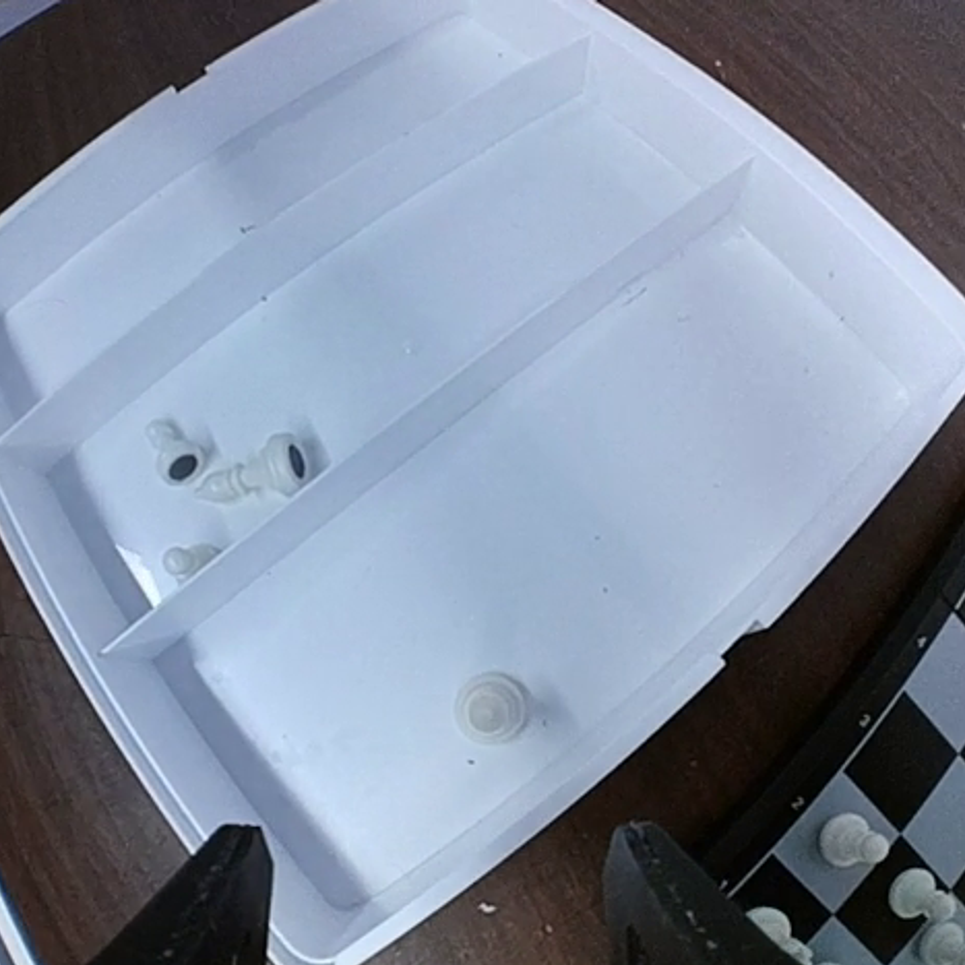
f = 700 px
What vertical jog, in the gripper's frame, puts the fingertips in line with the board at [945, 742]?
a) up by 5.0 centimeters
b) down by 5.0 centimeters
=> b)
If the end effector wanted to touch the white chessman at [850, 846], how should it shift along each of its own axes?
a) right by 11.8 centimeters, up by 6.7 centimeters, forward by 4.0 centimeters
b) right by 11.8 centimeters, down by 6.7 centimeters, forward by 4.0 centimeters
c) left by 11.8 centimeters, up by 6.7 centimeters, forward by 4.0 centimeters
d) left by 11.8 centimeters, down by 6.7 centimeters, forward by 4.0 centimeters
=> b)
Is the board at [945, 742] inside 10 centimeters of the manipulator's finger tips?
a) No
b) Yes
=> a)
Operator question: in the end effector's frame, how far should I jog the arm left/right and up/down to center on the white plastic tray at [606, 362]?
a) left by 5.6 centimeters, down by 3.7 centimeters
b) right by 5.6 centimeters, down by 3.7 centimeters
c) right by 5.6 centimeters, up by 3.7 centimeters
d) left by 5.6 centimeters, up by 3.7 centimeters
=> c)
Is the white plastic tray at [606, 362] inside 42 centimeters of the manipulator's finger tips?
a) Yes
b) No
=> a)
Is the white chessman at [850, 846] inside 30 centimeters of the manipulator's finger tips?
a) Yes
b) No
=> a)
